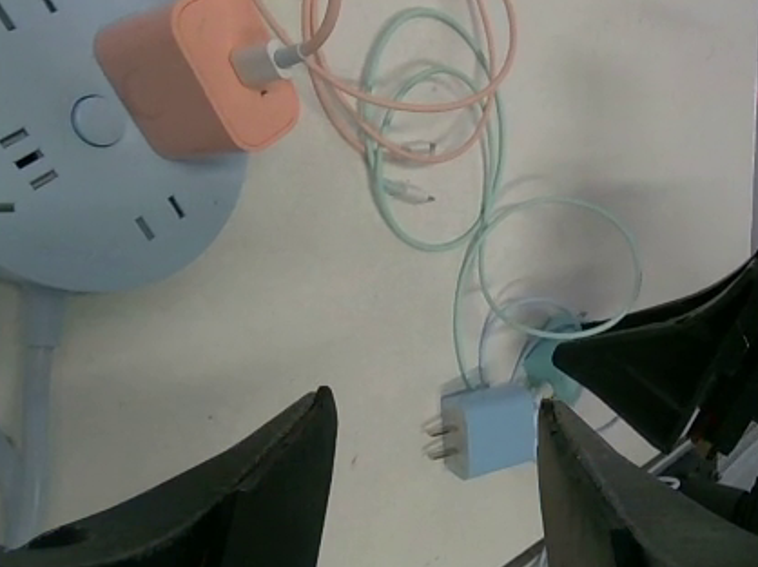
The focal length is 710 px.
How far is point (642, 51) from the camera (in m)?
0.512
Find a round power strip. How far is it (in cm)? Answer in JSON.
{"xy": [20, 167], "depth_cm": 19.0}
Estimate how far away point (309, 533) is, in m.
0.127
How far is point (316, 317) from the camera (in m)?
0.310
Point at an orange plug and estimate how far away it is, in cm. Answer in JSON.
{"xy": [165, 55], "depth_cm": 18.2}
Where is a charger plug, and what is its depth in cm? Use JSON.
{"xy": [488, 435], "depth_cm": 37.0}
